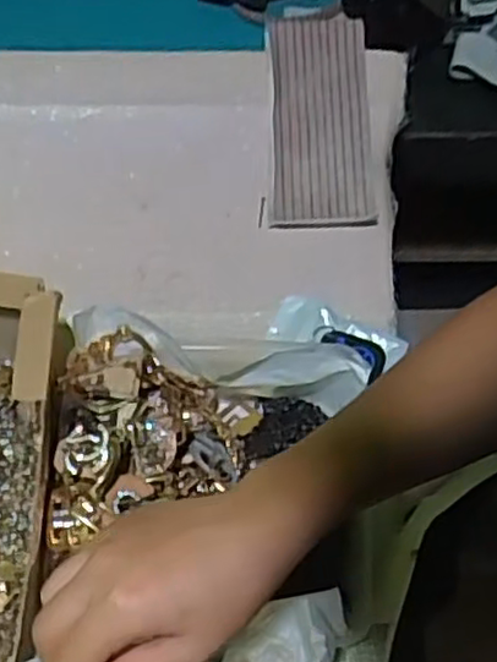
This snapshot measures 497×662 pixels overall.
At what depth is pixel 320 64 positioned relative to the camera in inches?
27.20

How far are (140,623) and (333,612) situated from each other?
185 millimetres

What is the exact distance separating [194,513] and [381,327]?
31.0 centimetres

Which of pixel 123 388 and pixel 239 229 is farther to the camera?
pixel 239 229

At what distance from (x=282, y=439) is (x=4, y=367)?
0.21 metres

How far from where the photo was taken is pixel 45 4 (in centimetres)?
94.6

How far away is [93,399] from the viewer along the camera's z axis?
0.50 m

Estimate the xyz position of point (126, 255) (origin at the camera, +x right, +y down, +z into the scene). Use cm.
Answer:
(-9.4, -5.4, 64.2)

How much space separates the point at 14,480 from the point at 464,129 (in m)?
0.56

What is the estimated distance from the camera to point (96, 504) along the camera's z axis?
45.0cm

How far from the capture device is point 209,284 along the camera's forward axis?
62.7cm

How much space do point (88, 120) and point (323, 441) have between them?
419 mm

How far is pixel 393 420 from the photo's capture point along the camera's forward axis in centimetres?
36.4

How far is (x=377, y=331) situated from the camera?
603 millimetres

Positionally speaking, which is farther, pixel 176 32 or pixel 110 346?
pixel 176 32

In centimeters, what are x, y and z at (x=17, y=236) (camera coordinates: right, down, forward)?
(-17.8, -6.8, 64.3)

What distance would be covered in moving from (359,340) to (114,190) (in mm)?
227

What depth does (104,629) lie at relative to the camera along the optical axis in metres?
0.30

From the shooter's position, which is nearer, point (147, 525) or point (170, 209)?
point (147, 525)

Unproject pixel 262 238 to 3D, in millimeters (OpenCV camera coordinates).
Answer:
(10, -66, 644)

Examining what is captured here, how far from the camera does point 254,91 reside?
0.69 m

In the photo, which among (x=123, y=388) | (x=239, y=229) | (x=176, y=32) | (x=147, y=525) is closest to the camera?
(x=147, y=525)

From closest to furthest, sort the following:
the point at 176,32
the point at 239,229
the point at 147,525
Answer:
the point at 147,525 < the point at 239,229 < the point at 176,32
